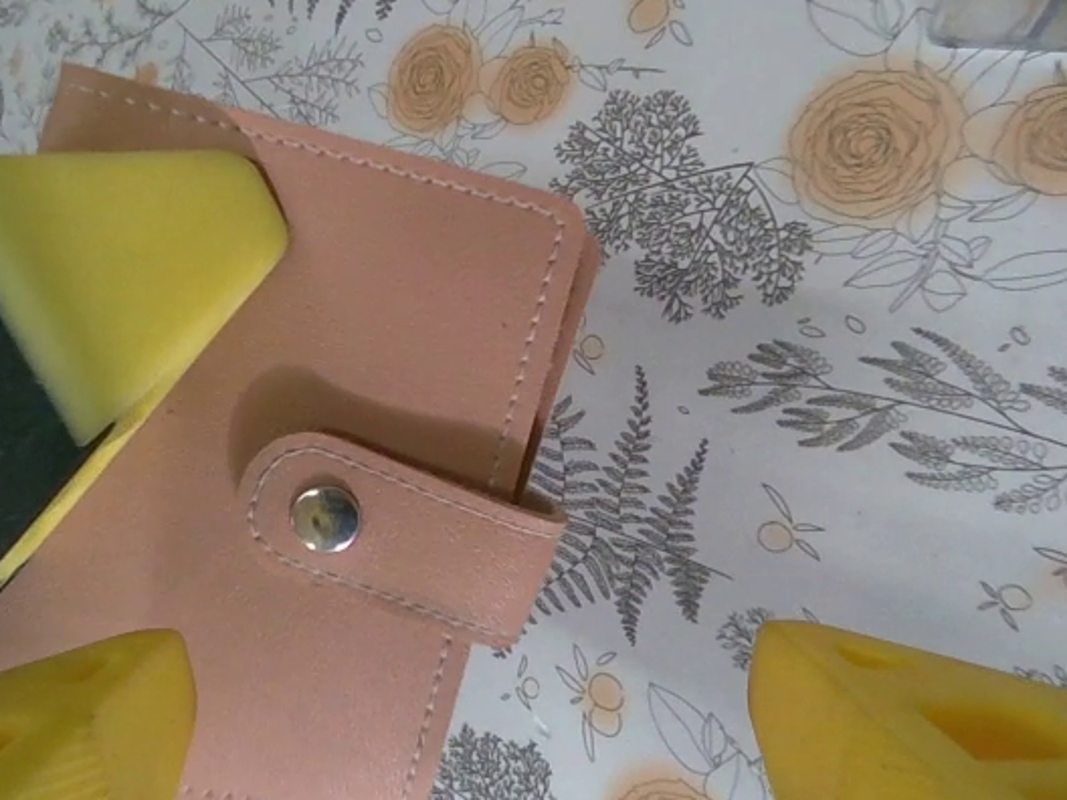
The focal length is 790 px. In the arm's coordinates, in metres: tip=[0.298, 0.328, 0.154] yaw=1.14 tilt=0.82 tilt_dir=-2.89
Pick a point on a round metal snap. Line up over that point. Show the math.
Round metal snap: at (326, 518)
Going straight down, the gripper lands at: (762, 568)
Error right in the image ≈ -0.024 m
Error up in the image ≈ 0.017 m
Image right, in the arm's axes = (cos(yaw), sin(yaw)) = (cos(1.14), sin(1.14)) = (0.418, 0.909)
Image up, in the arm's axes = (-sin(yaw), cos(yaw)) = (-0.909, 0.418)
Move = error right · image right + error up · image up = -0.024 · (0.418, 0.909) + 0.017 · (-0.909, 0.418) = (-0.025, -0.015) m
Goal = tip + move = (0.298, 0.328) + (-0.025, -0.015) = (0.273, 0.313) m
Distance to move = √((-0.025)² + (-0.015)²) = 0.029 m
Already lined up (within 0.02 m)? 0.029 ≥ 0.02, so no
